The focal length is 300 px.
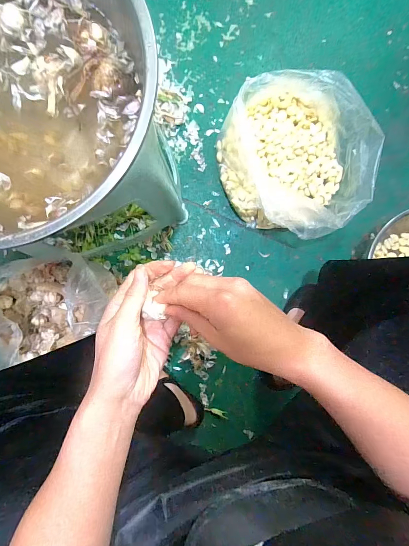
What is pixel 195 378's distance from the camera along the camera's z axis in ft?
2.16

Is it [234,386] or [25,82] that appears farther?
[234,386]

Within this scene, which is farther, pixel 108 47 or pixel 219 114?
pixel 219 114

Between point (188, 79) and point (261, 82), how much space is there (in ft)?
0.63

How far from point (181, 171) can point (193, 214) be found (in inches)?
3.77

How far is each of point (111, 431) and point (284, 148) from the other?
0.58 metres

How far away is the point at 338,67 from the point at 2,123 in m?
0.67

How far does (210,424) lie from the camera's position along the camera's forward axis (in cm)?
64.5

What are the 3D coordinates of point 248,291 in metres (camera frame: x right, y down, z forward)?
(0.037, 0.015, 0.254)

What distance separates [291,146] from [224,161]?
0.454 ft

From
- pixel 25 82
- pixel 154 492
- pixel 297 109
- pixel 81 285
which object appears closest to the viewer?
pixel 25 82

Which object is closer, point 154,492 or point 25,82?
point 25,82

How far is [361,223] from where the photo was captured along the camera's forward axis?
0.67 m

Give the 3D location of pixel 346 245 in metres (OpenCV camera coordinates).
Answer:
(0.315, -0.061, 0.670)

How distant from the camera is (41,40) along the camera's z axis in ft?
0.97

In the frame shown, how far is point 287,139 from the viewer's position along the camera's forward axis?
615 mm

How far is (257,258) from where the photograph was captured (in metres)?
0.66

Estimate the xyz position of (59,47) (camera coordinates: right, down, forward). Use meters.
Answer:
(-0.142, -0.222, 0.298)

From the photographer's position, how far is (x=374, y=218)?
0.66 m

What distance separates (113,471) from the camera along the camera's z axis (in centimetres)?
25.6

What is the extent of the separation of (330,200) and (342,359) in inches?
18.49

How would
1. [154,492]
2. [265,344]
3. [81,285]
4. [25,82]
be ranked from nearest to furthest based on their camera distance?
[265,344]
[25,82]
[154,492]
[81,285]

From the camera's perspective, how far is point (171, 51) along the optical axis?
63.7 centimetres
